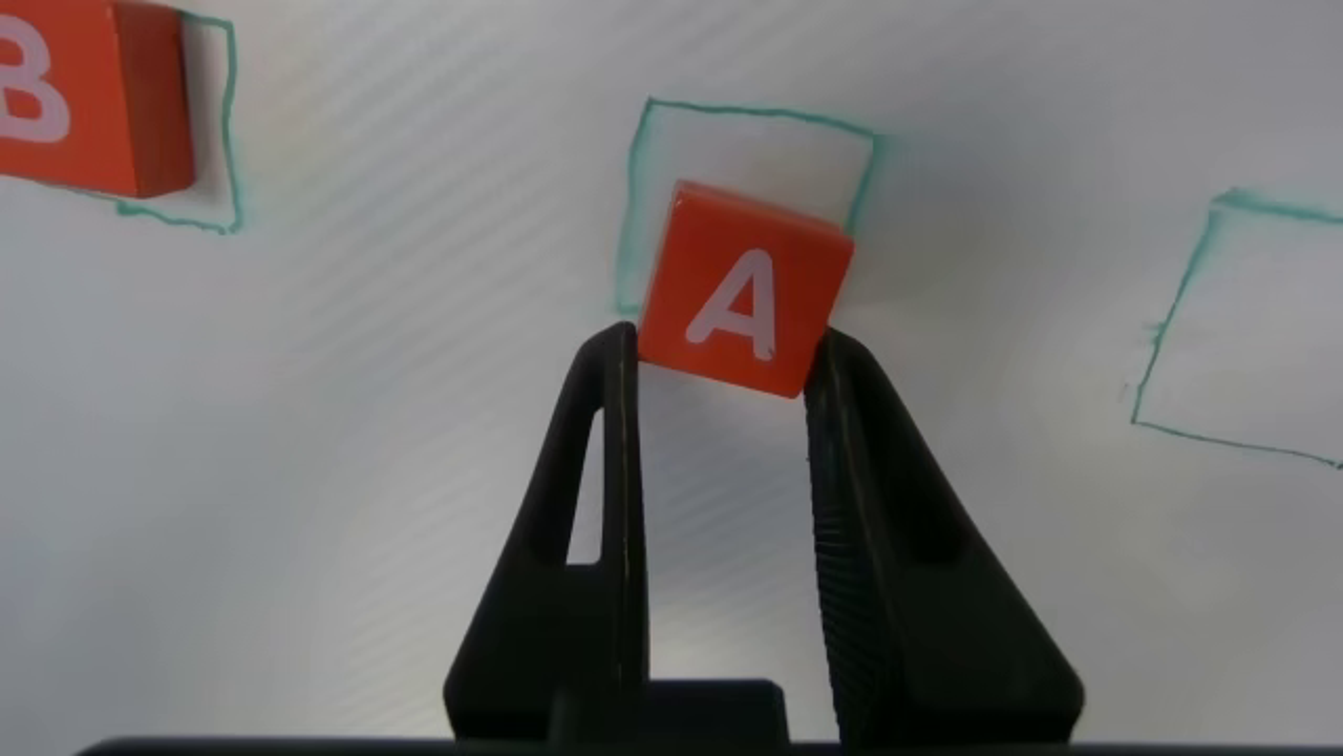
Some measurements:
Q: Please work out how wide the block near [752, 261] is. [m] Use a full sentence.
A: Measured across, the block near [752, 261] comes to 0.029 m.
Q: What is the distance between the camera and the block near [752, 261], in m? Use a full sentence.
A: Seen from the camera, the block near [752, 261] lies at a depth of 0.109 m.
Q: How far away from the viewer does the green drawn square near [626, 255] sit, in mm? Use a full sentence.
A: The green drawn square near [626, 255] has a depth from the camera of 129 mm.
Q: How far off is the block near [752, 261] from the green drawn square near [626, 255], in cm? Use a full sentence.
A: The 3D distance between the green drawn square near [626, 255] and the block near [752, 261] comes to 2.9 cm.
